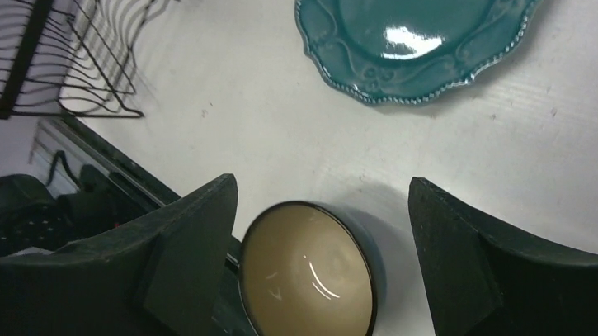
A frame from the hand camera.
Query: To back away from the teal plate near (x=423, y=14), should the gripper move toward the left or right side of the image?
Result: Left.
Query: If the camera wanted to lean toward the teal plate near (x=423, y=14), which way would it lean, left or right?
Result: Right.
